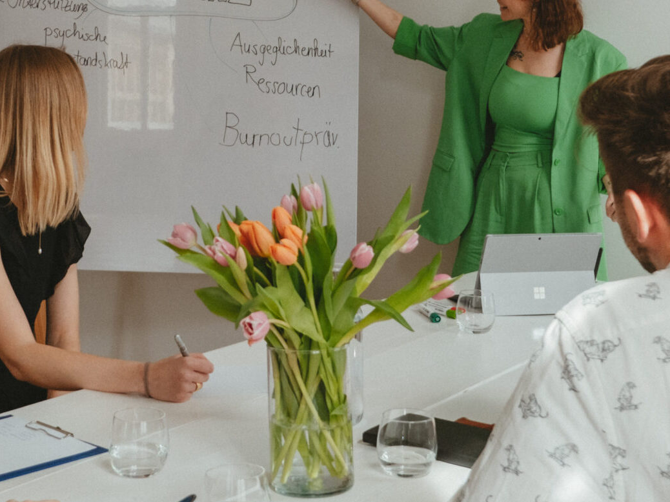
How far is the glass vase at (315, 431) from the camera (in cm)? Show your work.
Opposite edges: (310, 350), (312, 495)
Actual size: about 19.1 cm
Size in pixels = sqrt((312 - 310)^2 + (495 - 350)^2) = 145 px
Focal length: about 1040 px
Distance from the camera = focal length * actual size / size in pixels = 1040 * 19.1 / 145 = 137.0 cm
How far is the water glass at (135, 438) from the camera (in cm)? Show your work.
Opposite edges: (139, 407), (139, 477)
Actual size: about 9.4 cm
Size in pixels = 477 - 407 = 70 px
Distance from the camera = focal length * actual size / size in pixels = 1040 * 9.4 / 70 = 139.7 cm
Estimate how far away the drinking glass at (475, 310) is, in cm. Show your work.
Opposite edges: (475, 292), (475, 333)
Actual size: about 8.3 cm
Size in pixels = 333 - 292 = 41 px
Distance from the camera = focal length * actual size / size in pixels = 1040 * 8.3 / 41 = 210.5 cm
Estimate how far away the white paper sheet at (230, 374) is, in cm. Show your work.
Opposite edges: (195, 392), (267, 392)
Actual size: about 12.6 cm
Size in pixels = 267 - 195 = 72 px
Distance from the camera = focal length * actual size / size in pixels = 1040 * 12.6 / 72 = 182.0 cm
